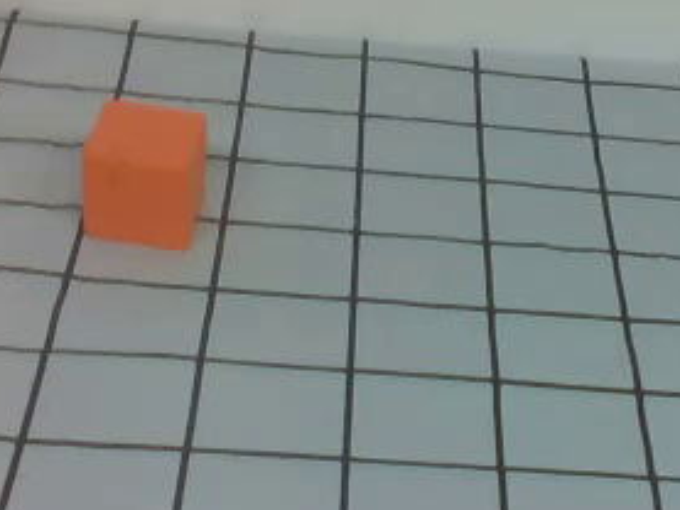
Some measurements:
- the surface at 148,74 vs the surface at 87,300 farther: surface at 148,74
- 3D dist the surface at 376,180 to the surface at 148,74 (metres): 0.108
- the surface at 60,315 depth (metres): 0.480
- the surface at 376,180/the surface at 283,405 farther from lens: surface at 376,180
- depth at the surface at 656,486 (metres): 0.437
